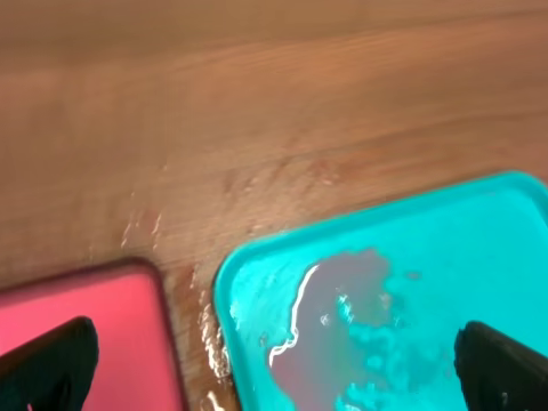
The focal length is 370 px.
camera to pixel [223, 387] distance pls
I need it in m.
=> Roughly 0.317 m
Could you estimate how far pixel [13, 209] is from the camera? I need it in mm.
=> Roughly 332 mm
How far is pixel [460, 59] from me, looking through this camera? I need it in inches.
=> Roughly 19.6 in
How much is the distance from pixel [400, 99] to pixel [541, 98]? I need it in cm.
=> Roughly 22.0 cm
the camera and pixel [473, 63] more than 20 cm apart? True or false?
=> True
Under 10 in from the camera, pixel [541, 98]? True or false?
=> False
